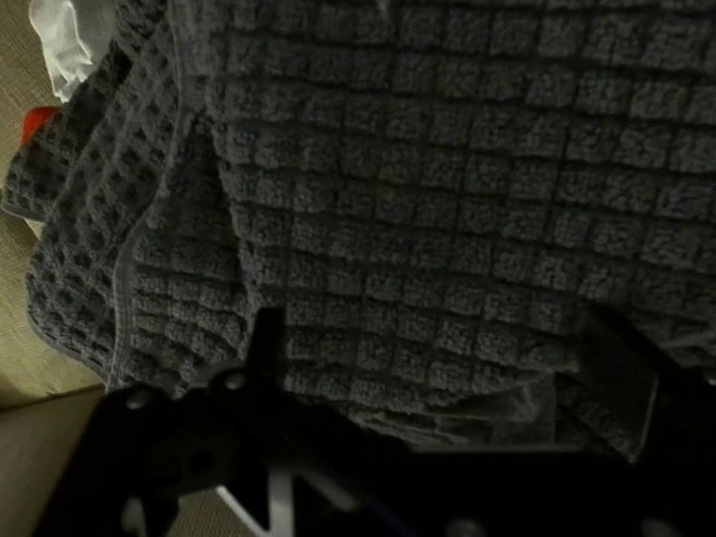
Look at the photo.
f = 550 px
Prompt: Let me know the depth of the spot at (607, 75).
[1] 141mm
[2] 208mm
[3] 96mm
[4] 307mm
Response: [1] 141mm

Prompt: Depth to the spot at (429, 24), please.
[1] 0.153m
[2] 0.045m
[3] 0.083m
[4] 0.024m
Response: [1] 0.153m

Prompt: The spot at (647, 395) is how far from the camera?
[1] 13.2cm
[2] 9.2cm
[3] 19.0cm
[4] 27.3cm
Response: [1] 13.2cm

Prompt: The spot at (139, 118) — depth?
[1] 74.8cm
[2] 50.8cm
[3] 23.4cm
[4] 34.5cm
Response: [3] 23.4cm

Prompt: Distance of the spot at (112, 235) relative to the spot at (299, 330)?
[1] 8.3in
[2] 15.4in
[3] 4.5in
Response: [3] 4.5in

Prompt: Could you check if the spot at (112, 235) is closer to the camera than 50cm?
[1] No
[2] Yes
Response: [2] Yes

